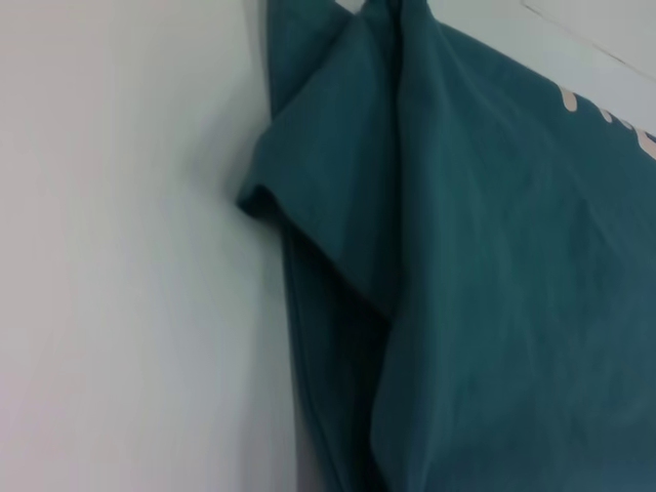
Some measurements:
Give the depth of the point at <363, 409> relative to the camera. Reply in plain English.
0.218 metres or so.

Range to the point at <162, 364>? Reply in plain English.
It's about 0.186 metres away.

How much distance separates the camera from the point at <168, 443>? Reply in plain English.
Around 0.178 metres.

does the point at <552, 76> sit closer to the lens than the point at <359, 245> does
No

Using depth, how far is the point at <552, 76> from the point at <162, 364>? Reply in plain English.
I get 0.336 metres.

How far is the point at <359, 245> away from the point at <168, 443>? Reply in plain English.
Best guess: 0.096 metres.

